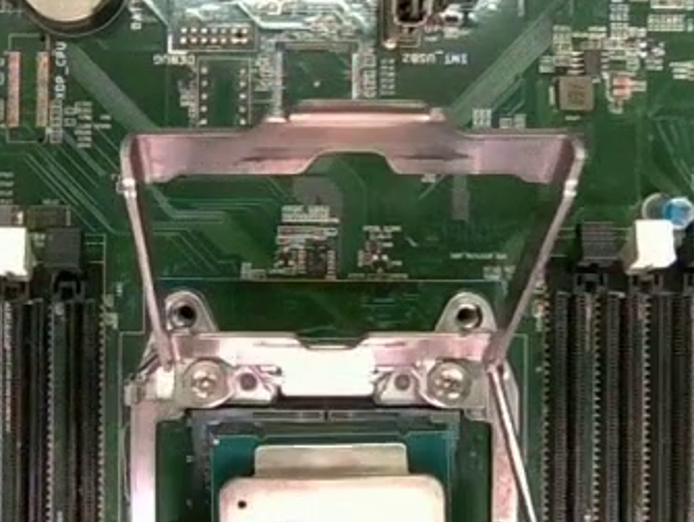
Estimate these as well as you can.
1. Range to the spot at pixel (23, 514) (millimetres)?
It's roughly 156 millimetres from the lens.
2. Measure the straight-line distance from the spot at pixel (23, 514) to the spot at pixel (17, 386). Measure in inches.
Roughly 1.0 inches in a straight line.
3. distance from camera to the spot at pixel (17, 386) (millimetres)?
154 millimetres from the camera.
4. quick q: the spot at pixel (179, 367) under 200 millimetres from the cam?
yes
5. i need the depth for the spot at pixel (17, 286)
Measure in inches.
I'd say 5.9 inches.
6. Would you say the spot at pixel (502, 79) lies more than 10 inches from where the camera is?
no
